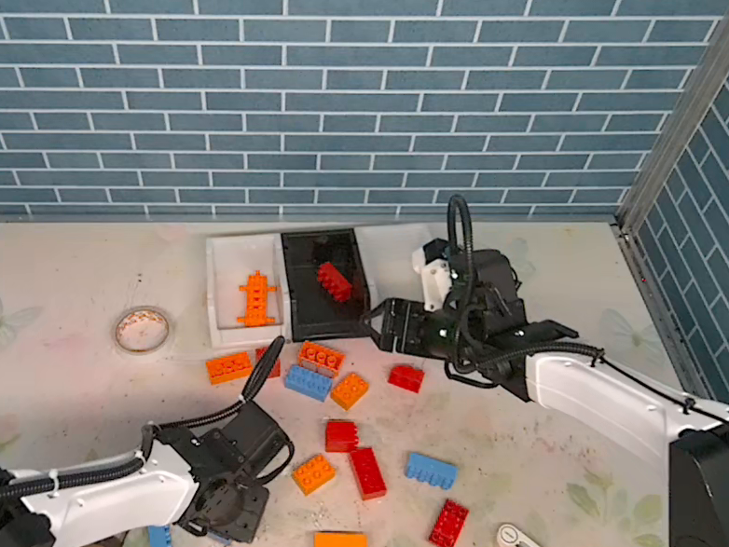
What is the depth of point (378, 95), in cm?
107.4
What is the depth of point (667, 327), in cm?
115.7
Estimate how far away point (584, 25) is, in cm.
98.4
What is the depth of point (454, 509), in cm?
89.5
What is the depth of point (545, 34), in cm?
99.7
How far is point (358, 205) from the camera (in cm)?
125.7
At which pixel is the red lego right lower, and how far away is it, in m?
(446, 531), 0.866 m
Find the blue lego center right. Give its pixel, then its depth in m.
(428, 470), 0.910 m
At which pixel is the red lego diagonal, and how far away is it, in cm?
(331, 281), 111.7 cm
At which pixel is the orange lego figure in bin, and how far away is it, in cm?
(257, 288), 111.7 cm
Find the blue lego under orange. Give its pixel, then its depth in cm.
(300, 378), 101.0 cm
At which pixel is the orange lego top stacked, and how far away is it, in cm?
(316, 355), 101.5 cm
